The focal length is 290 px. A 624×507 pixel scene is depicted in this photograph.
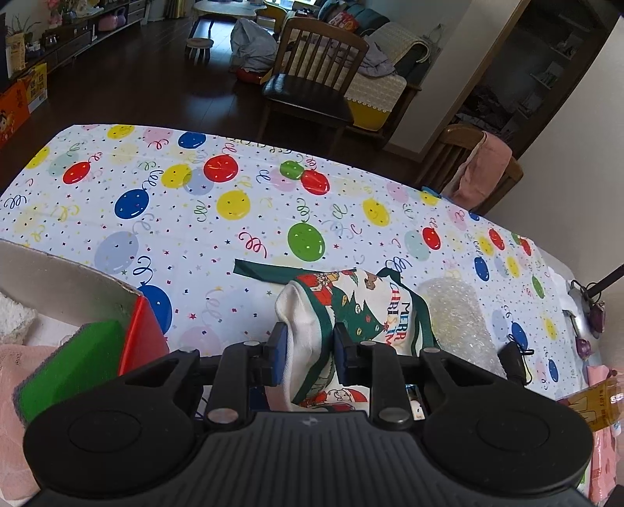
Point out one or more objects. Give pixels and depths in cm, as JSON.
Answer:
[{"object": "Christmas-print cloth", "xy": [374, 312], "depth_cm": 16.3}, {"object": "balloon tablecloth", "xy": [234, 202], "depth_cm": 31.7}]

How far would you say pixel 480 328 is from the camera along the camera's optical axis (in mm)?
326

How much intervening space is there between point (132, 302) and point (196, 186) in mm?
211

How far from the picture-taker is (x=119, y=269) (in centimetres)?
23.2

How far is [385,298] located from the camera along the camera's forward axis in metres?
0.171

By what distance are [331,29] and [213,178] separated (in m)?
1.345

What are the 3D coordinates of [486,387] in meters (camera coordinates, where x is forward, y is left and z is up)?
(0.061, -0.046, -0.033)

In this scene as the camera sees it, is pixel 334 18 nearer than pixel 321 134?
No

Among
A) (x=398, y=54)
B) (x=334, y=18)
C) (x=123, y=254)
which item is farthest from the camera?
(x=334, y=18)

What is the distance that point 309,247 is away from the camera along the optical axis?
317 millimetres

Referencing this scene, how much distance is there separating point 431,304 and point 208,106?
6.168 ft

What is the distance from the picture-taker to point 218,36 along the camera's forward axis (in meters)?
2.531

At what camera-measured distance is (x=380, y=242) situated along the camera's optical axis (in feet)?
1.174

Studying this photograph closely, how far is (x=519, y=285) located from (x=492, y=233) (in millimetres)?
114

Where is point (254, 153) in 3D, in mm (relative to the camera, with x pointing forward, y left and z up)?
(374, 74, 144)

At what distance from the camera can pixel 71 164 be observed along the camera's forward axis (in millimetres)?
269

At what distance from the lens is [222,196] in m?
0.317

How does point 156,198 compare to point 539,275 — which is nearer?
point 156,198
